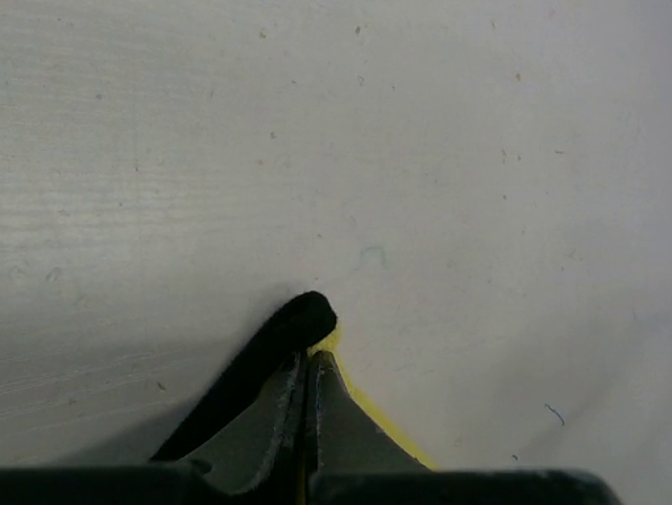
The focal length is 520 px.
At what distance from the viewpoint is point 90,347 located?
0.380 ft

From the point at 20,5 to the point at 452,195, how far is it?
16.0 cm

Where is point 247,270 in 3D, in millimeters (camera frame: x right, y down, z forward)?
(-25, 5, 146)

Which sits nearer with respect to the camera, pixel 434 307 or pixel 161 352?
pixel 161 352

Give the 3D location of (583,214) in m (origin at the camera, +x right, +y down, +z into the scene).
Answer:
(0.149, -0.023, 0.308)

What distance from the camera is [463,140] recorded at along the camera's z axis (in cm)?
22.7

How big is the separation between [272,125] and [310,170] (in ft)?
0.061

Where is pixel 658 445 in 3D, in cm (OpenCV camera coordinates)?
(23.4, 14.0, 36.0)

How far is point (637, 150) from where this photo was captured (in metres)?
0.385

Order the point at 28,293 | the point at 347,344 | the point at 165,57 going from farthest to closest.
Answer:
the point at 347,344 → the point at 165,57 → the point at 28,293

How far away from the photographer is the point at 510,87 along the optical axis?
0.261 meters

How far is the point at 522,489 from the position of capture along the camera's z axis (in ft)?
0.105

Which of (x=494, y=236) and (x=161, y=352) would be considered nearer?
(x=161, y=352)

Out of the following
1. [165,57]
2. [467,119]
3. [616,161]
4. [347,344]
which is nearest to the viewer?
[165,57]

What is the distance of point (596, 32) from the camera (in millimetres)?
351

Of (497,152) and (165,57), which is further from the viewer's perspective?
(497,152)

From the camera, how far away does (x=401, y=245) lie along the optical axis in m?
0.192

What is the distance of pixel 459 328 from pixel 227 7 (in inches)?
5.69

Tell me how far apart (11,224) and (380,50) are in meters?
0.140

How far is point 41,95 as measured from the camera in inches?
4.54

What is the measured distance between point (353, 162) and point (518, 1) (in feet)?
0.550

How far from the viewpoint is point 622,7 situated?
393 millimetres

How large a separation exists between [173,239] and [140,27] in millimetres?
54
